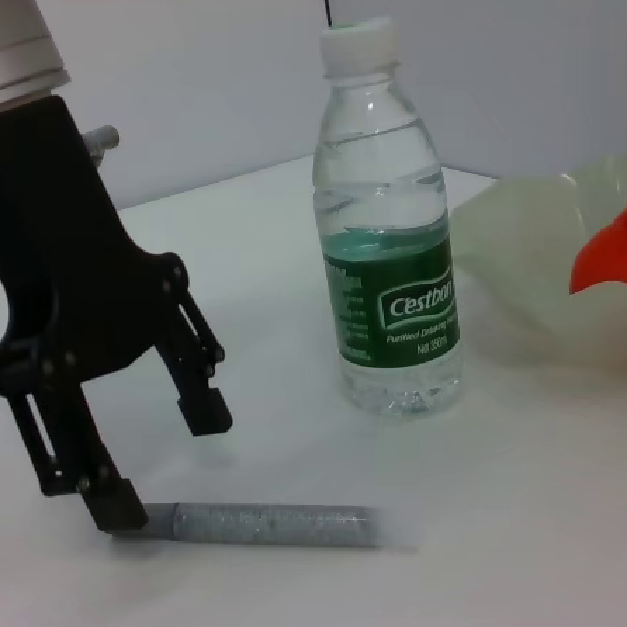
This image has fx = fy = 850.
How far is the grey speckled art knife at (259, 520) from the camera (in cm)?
34.0
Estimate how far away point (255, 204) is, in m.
0.81
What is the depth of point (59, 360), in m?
0.29
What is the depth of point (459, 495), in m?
0.35
